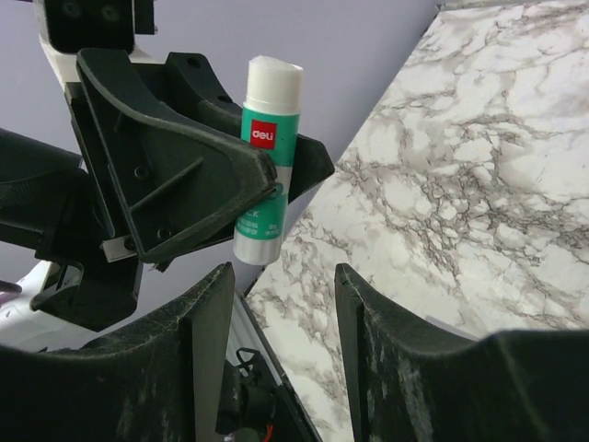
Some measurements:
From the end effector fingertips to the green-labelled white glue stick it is 2.9 inches.
